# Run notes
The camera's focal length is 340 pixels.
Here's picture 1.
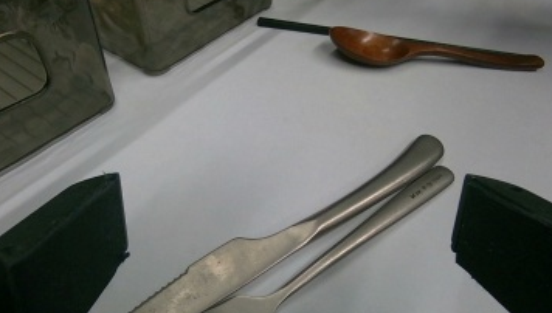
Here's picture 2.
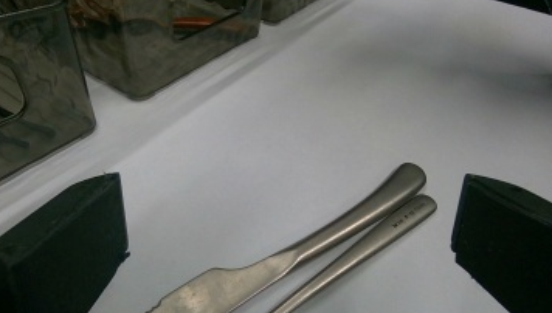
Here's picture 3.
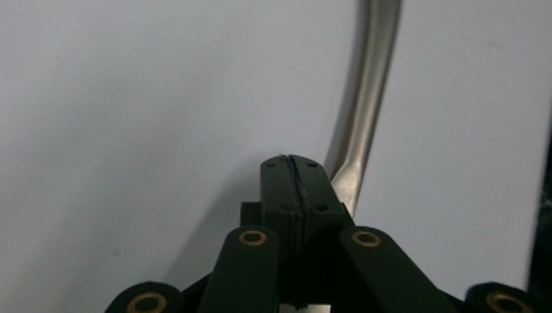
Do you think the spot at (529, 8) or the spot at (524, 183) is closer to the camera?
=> Closer: the spot at (524, 183)
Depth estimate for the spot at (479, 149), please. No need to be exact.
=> Depth: 135 mm.
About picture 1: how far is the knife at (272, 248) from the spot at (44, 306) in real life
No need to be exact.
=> Roughly 108 mm.
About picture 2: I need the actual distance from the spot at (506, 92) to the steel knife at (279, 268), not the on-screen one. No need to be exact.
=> Straight line: 271 mm.
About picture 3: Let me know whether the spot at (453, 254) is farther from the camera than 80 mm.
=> Yes.
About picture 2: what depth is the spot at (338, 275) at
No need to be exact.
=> Depth: 156 mm.
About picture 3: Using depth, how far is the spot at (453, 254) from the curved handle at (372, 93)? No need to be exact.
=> Somewhere around 65 mm.
